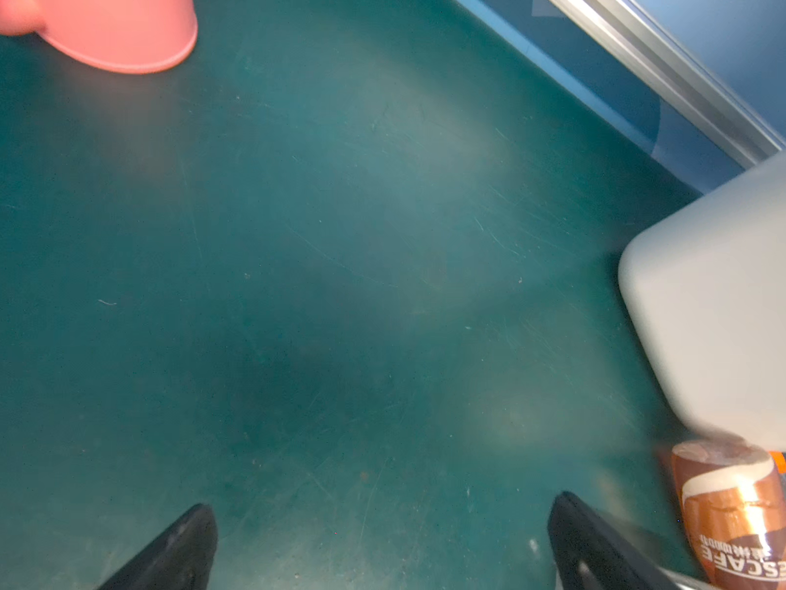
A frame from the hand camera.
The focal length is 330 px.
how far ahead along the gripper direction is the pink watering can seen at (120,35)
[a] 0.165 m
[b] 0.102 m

a

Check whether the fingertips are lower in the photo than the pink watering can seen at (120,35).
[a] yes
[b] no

a

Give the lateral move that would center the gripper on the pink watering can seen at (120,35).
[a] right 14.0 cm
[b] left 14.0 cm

b

